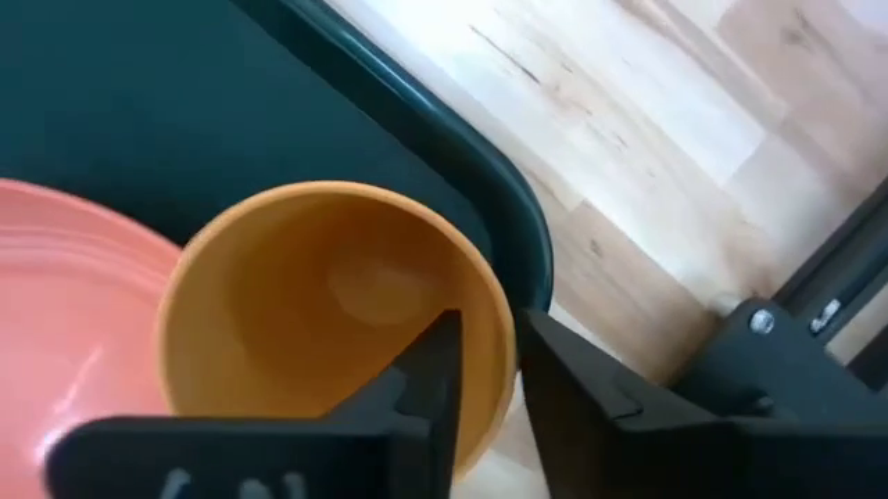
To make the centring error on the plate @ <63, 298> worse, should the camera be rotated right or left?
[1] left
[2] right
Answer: [2] right
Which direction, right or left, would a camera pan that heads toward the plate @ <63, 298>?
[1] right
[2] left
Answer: [2] left
